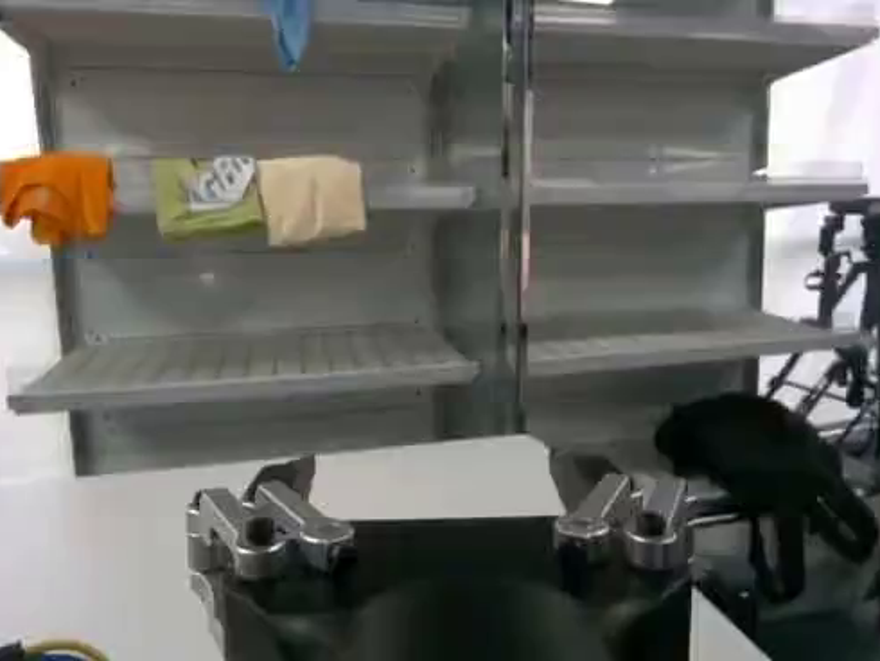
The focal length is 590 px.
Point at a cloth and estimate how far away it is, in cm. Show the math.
Pixel: (52, 187)
Endpoints: (53, 153), (53, 245)
Size in pixels = 245 - 153 = 92 px
Real size ≈ 15.7 cm
Distance from the camera = focal length * real size / size in pixels = 590 * 15.7 / 92 = 100.7 cm
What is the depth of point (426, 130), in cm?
152.1
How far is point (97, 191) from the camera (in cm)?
102.8
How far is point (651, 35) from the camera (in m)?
1.20
